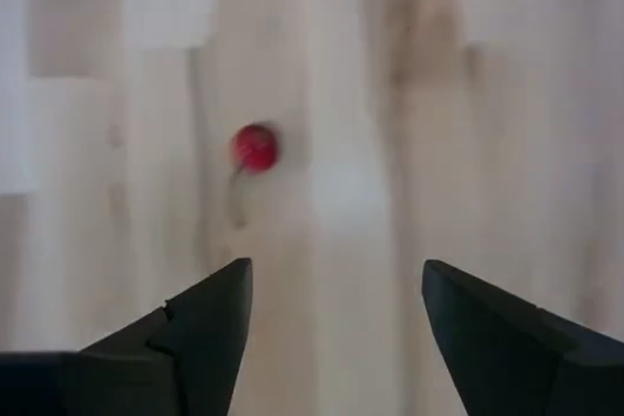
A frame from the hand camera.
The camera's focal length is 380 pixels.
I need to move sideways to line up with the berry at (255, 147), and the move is 3.3 cm left.
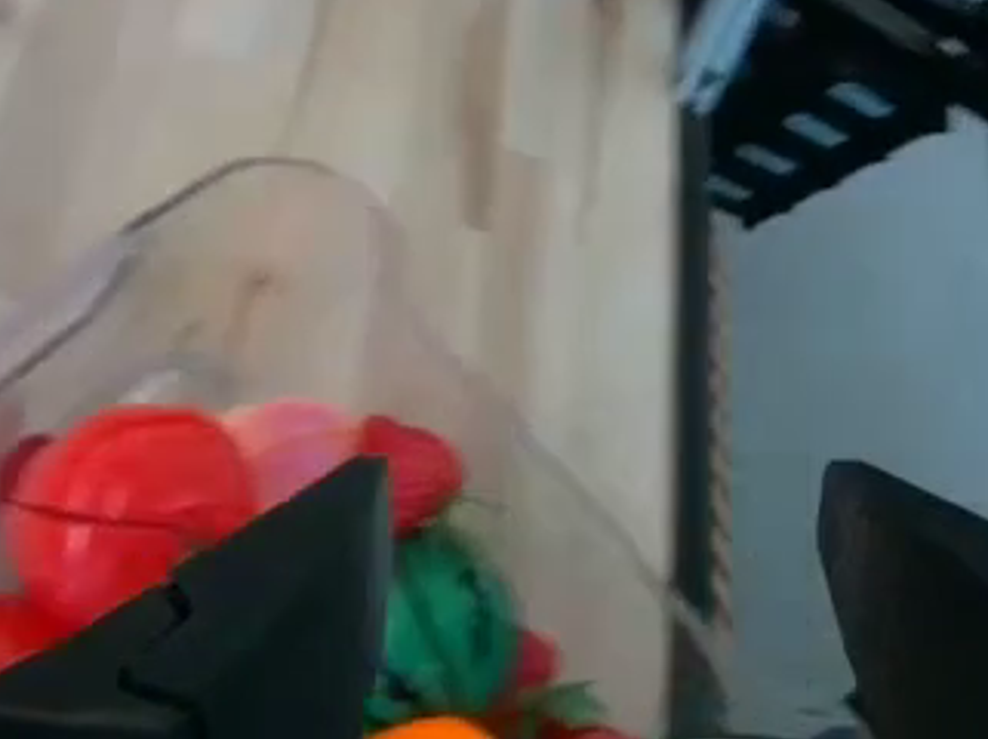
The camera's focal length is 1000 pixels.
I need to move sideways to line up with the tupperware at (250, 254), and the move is 10.4 cm left.
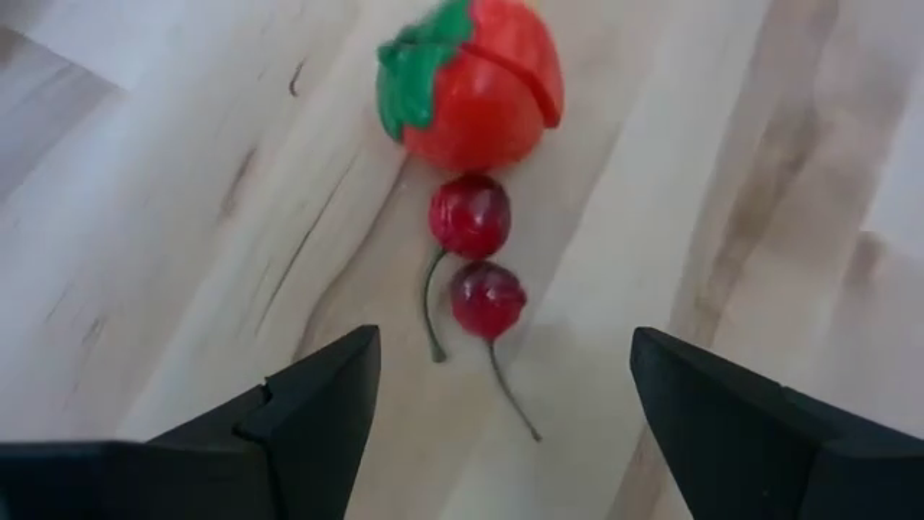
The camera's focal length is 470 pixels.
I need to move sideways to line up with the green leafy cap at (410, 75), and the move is 2.3 cm left.
